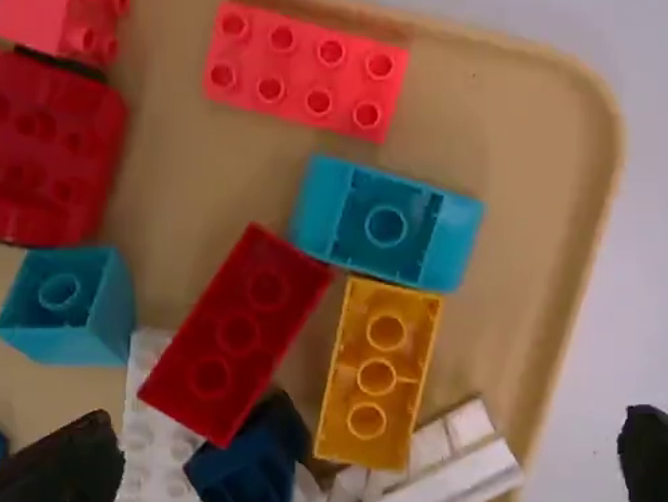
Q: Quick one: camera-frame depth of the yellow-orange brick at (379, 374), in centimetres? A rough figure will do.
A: about 18 cm
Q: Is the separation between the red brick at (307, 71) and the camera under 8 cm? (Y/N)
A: N
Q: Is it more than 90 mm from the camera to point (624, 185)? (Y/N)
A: Y
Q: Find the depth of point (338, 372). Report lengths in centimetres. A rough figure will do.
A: about 18 cm
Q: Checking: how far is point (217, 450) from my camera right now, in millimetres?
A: about 176 mm
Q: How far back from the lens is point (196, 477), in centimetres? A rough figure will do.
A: about 18 cm
